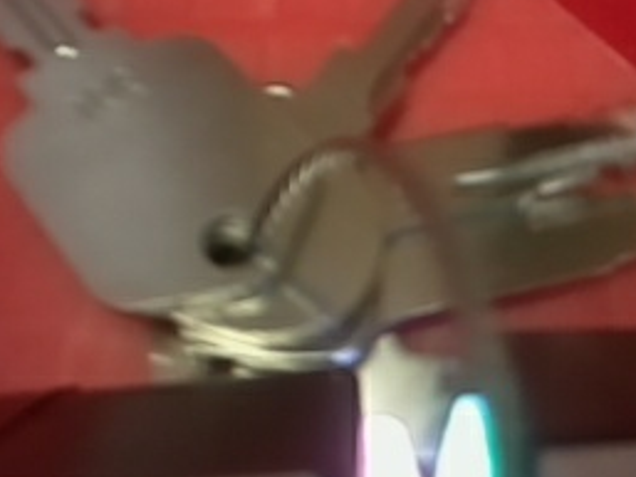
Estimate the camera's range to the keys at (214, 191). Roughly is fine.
7 centimeters

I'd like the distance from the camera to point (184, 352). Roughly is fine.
7 centimeters

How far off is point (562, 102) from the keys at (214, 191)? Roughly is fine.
4 centimeters

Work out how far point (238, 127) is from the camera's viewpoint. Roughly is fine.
8 centimeters

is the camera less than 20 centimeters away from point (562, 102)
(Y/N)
Y

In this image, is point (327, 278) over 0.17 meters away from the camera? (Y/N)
N

